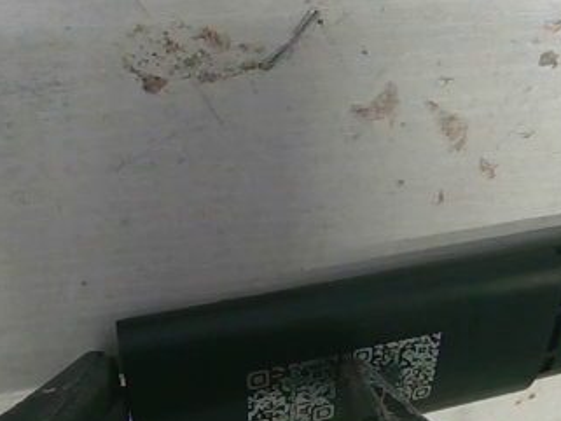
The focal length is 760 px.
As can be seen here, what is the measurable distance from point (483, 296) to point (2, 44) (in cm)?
9.8

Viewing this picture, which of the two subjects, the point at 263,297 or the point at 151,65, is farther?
the point at 263,297

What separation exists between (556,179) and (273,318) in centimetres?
6.5

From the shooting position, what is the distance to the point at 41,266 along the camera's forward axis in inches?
5.21

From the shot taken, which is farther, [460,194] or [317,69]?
[460,194]

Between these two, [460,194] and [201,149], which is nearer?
[201,149]

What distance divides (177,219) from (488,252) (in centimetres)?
6.7

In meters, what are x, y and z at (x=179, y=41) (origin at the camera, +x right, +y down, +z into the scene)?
(-0.016, -0.026, 0.119)

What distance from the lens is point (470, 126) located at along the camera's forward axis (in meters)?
0.144

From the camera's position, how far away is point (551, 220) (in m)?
0.164

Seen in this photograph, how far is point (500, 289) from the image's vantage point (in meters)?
0.151

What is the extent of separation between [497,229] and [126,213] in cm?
7.7

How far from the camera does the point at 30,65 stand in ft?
0.374

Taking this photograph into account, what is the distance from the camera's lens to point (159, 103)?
123 millimetres

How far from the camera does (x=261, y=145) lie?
0.436ft

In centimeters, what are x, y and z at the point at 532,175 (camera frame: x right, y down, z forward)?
(5.0, -0.7, 15.5)

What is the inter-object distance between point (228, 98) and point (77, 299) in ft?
0.154

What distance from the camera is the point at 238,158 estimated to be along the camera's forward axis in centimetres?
13.3

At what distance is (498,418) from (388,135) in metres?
0.098

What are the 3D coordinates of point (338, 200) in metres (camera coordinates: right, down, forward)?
(0.011, -0.002, 0.144)

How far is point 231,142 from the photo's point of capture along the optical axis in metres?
0.131
